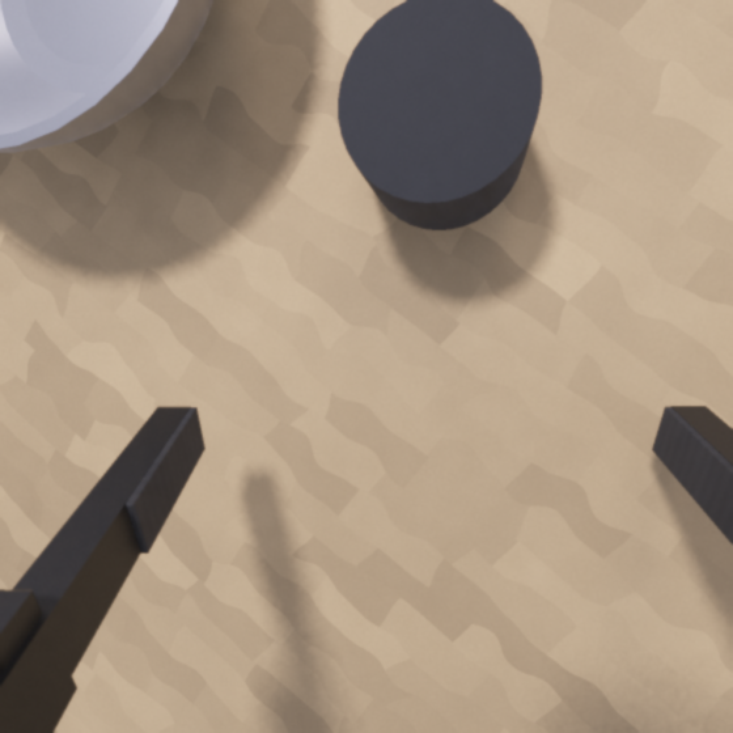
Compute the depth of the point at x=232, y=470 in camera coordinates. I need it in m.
0.148 m
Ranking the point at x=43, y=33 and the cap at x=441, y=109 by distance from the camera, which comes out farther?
the point at x=43, y=33
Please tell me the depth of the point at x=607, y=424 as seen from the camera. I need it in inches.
4.9 in
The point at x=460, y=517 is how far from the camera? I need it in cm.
13.4 cm
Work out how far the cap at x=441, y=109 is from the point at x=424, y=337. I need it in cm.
5.6 cm
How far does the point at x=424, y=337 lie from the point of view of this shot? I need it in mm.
133 mm
